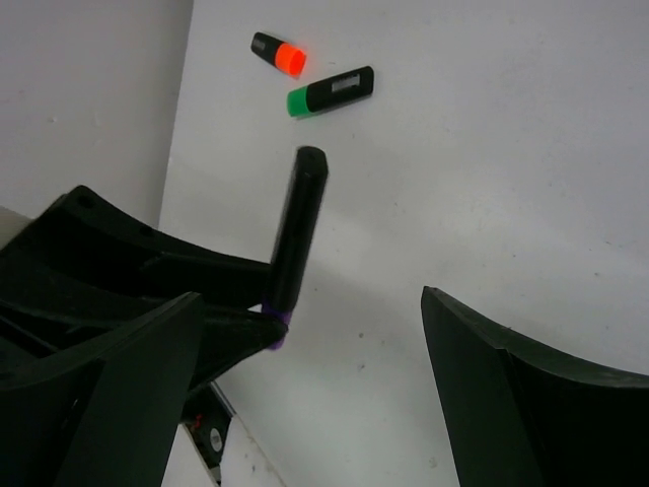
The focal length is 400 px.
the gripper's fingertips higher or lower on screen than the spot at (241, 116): lower
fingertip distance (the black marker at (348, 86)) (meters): 0.25
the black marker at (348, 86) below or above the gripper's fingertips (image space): above
